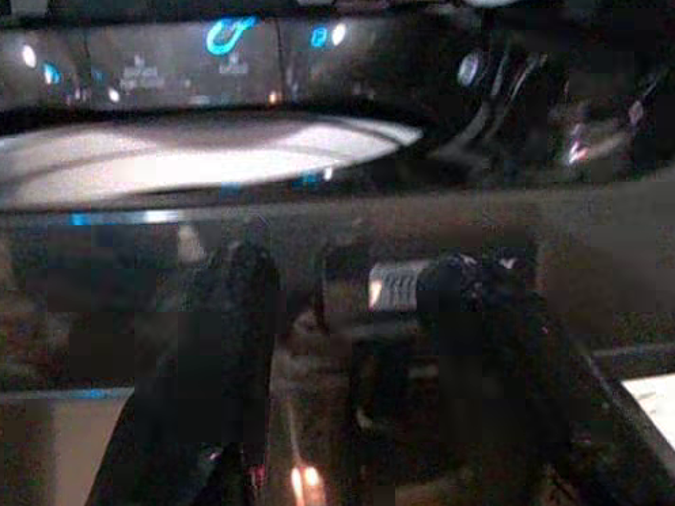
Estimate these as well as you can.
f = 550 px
Query: What's the range from the camera to the spot at (363, 213)? Measure in centimeters.
Result: Its depth is about 14.6 centimetres.
Query: How far into the scene is the spot at (667, 380), counting from the camera? Measure in centimeters.
Result: 16.6 centimetres.
Query: Estimate the distance from the camera to the spot at (222, 410). Measure in centimeters.
Result: Maybe 6.1 centimetres.
Query: From the camera, how far is the spot at (386, 258)? Measure in centimeters.
Result: 14.9 centimetres.
Query: Find the distance between the spot at (201, 381) and the camera. Measure in centimeters.
Result: Looks like 6.4 centimetres.
Query: What's the camera's distance to the spot at (313, 262)? Measure in centimeters.
Result: Close to 14.8 centimetres.
Query: Give the depth of the spot at (596, 303) relative to the camera. Measure in centimeters.
Result: Somewhere near 15.3 centimetres.
Query: Checking: how far is the spot at (201, 381) from the spot at (313, 262)? Measure in centimeters.
Result: That's roughly 8.6 centimetres.
